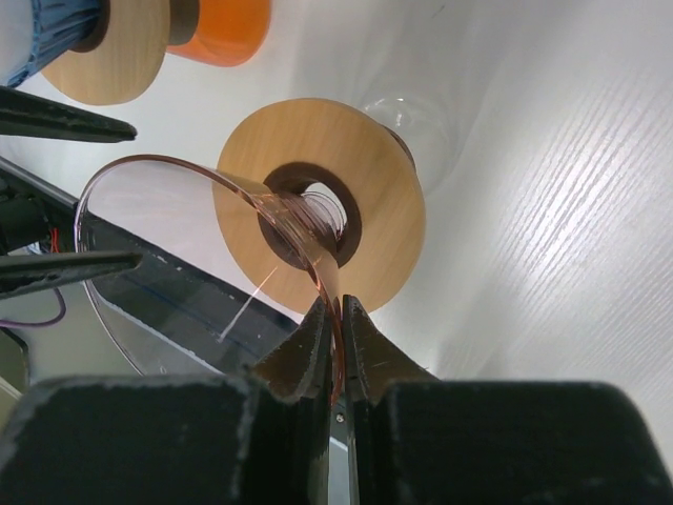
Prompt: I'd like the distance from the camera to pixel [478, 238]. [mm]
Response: Somewhere near 334 millimetres.

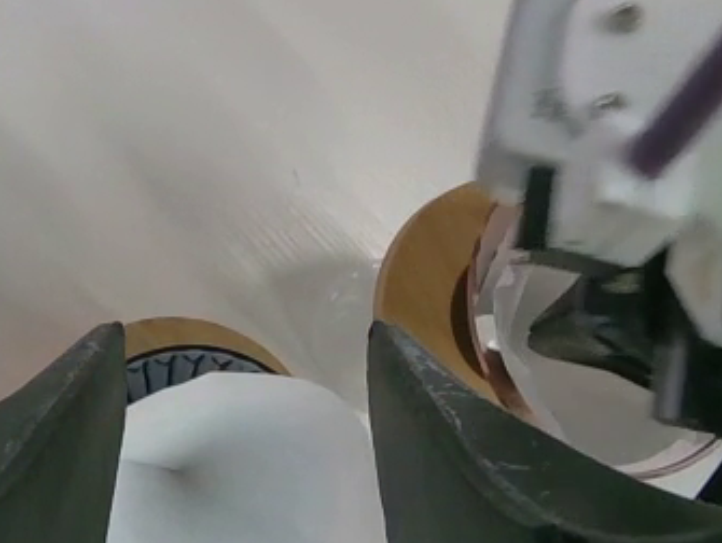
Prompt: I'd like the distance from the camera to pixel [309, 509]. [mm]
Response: Somewhere near 246 millimetres.

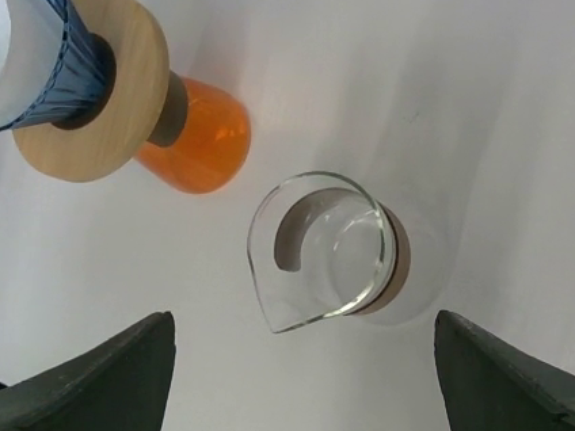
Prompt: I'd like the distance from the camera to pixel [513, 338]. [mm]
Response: Somewhere near 331 millimetres.

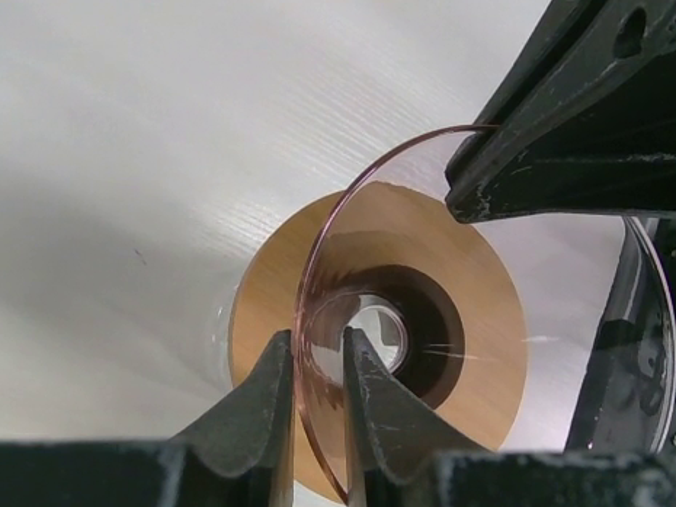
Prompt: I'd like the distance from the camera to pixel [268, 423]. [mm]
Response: Somewhere near 86 millimetres.

